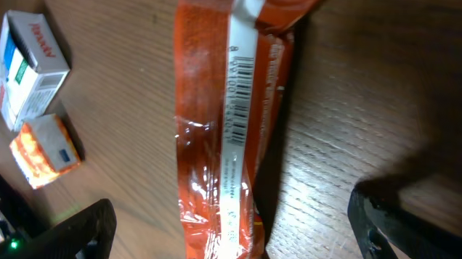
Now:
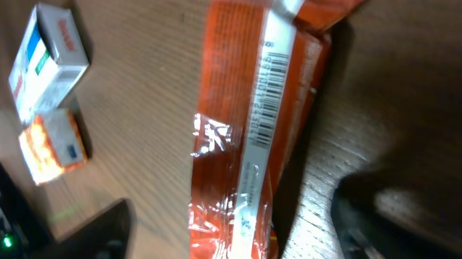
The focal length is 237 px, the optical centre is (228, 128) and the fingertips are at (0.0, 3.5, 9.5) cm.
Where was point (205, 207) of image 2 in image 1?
[193, 201]
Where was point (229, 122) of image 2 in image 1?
[206, 123]
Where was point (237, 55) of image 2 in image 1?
[206, 60]
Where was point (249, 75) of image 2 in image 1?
[219, 79]
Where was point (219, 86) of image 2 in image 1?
[193, 90]
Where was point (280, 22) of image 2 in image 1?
[242, 26]
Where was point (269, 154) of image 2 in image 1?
[245, 151]
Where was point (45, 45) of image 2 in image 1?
[21, 54]
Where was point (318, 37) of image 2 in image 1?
[281, 37]
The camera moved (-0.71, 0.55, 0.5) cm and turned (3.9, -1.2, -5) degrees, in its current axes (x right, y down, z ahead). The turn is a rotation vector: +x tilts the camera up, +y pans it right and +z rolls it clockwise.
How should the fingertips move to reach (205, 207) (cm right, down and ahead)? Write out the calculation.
Same point in image 1: (193, 201)
Lens distortion: small
Corrected for the turn = (193, 201) rotated by (-3.9, 1.2, 5) degrees = (190, 216)
Shift in x = 190 - 205 = -15 px
Pixels from centre = 190 - 228 = -38 px
Depth = (focal length · move right - pixels from centre · move ahead) / shift = (237 · (-0.71) - (-38) · 0.5) / (-15) = (-168.27 - (-19)) / (-15) = -149.27 / (-15) = 10.0 cm
Right of the camera = (x - centre x) · depth / focal length = (205 - 228) · 10.0 / 237 = -1.0 cm
Down from the camera = (y - centre y) · depth / focal length = (207 - 128) · 10.0 / 237 = 3.3 cm
Offset = (right, down, depth) - fingertips = (-1.0, 3.3, 10.0) - (0.0, 3.5, 9.5) = (-1.0, -0.2, 0.5) cm
Between the fingers? yes
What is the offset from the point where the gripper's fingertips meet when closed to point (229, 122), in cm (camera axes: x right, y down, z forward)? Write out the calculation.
Same point in image 1: (206, 123)
Lens distortion: small
Corrected for the turn = (206, 123) rotated by (-3.9, 1.2, 5) degrees = (211, 137)
Shift in x = 211 - 229 = -18 px
Pixels from centre = 211 - 228 = -17 px
Depth = (focal length · move right - pixels from centre · move ahead) / shift = (237 · (-0.71) - (-17) · 0.5) / (-18) = (-168.27 - (-8.5)) / (-18) = -159.77 / (-18) = 8.9 cm
Right of the camera = (x - centre x) · depth / focal length = (229 - 228) · 8.9 / 237 = 0.0 cm
Down from the camera = (y - centre y) · depth / focal length = (122 - 128) · 8.9 / 237 = -0.2 cm
Offset = (right, down, depth) - fingertips = (0.0, -0.2, 8.9) - (0.0, 3.5, 9.5) = (0.0, -3.7, -0.6) cm
Between the fingers? no
